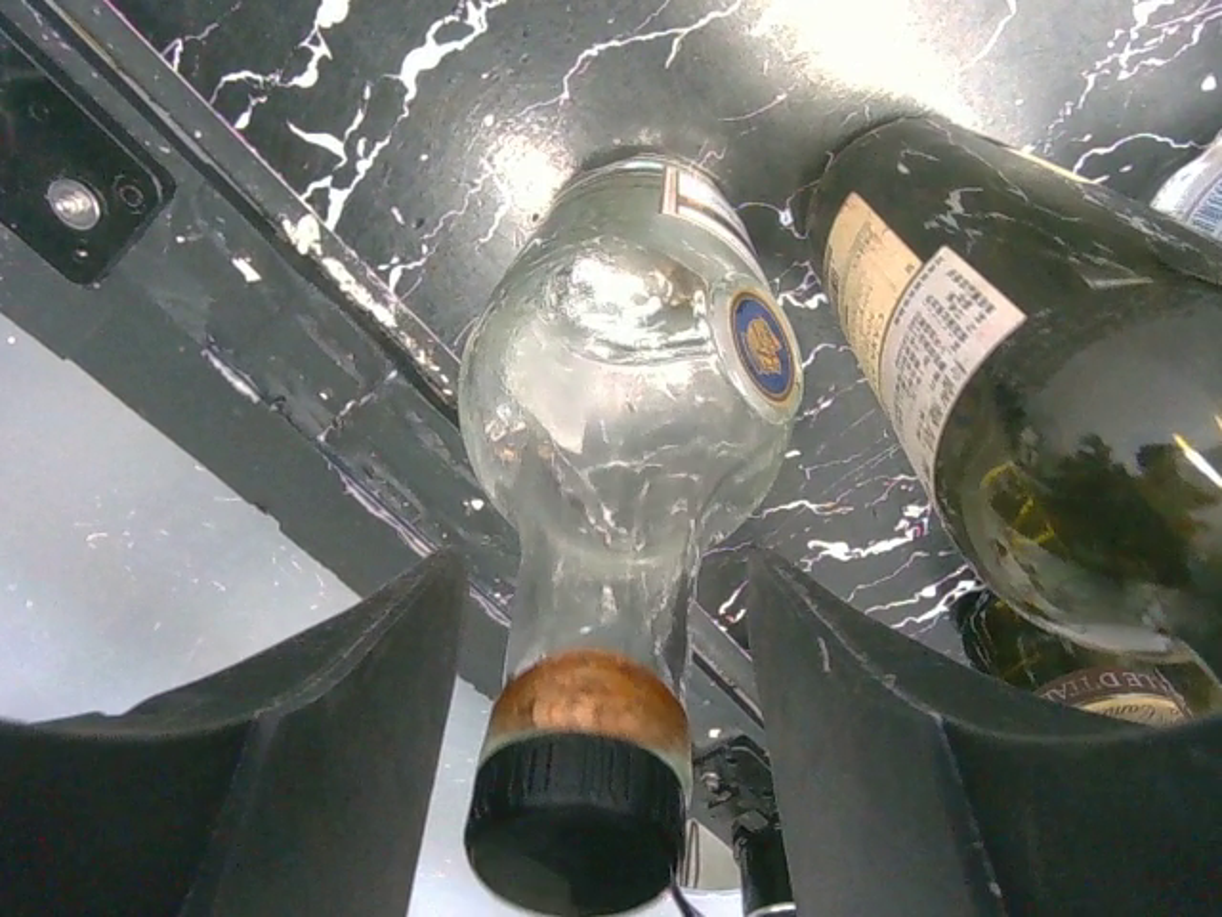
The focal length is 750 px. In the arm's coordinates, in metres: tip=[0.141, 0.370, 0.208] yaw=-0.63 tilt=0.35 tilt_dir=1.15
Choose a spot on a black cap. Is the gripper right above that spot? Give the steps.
Black cap: at (575, 822)
Going straight down, the gripper lands at: (604, 565)
Gap right in the image ≈ 0.002 m
Gap up in the image ≈ 0.011 m, after correcting for the viewing angle (in raw pixels, the point is below the landing spot)
Image right, in the arm's axes = (cos(yaw), sin(yaw)) = (cos(-0.63), sin(-0.63)) = (0.808, -0.589)
Image up, in the arm's axes = (-sin(yaw), cos(yaw)) = (0.589, 0.808)
Move = gap right × image right + gap up × image up = 0.002 × (0.808, -0.589) + 0.011 × (0.589, 0.808) = (0.008, 0.008) m
Target = tip + move = (0.141, 0.370) + (0.008, 0.008) = (0.149, 0.378) m
Distance to move = √(0.008² + 0.008²) = 0.011 m
Lined up (within 0.02 m)? 0.011 < 0.02, so yes
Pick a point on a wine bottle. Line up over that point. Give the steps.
Wine bottle: at (1066, 673)
Going straight down, the gripper lands at: (604, 565)
Gap right in the image ≈ 0.188 m
Gap up in the image ≈ -0.144 m
Image right, in the arm's axes = (cos(yaw), sin(yaw)) = (cos(-0.63), sin(-0.63)) = (0.808, -0.589)
Image up, in the arm's axes = (-sin(yaw), cos(yaw)) = (0.589, 0.808)
Move = gap right × image right + gap up × image up = 0.188 × (0.808, -0.589) + (-0.144) × (0.589, 0.808) = (0.067, -0.227) m
Target = tip + move = (0.141, 0.370) + (0.067, -0.227) = (0.208, 0.143) m
Distance to move = √(0.067² + (-0.227)²) = 0.237 m
Already lined up (within 0.02 m)? 0.237 ≥ 0.02, so no
